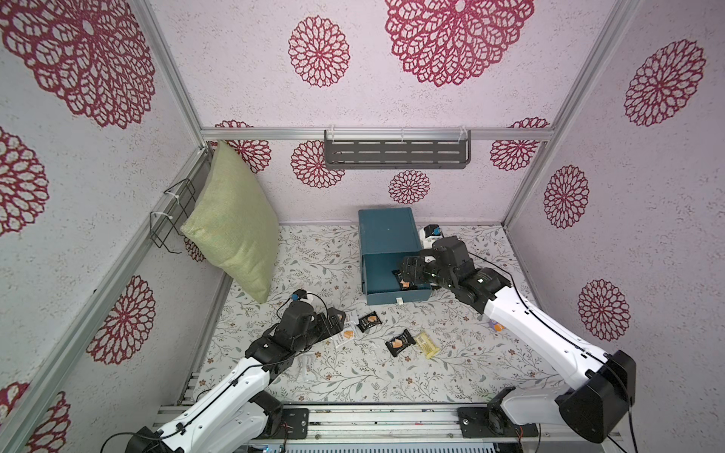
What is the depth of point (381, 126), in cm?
95.1
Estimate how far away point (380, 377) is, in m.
0.836
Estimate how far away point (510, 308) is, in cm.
50.2
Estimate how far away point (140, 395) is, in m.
0.721
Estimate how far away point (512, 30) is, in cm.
75.2
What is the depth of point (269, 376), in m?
0.553
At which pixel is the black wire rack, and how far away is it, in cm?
(166, 227), 77.0 cm
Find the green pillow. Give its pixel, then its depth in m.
(241, 243), 0.859 m
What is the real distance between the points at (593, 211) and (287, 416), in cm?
105.2
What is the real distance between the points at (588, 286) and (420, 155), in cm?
65.6
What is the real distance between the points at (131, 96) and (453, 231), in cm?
114.3
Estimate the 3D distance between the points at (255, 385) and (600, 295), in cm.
93.7
